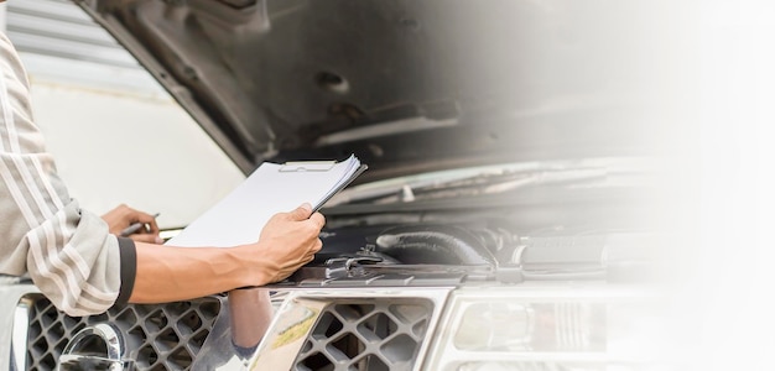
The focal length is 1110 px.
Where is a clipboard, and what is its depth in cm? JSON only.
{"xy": [266, 199], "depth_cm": 170.7}
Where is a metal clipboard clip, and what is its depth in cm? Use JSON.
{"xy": [307, 166], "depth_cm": 176.7}
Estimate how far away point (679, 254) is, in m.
1.321
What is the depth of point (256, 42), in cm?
226.6
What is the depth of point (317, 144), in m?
2.521
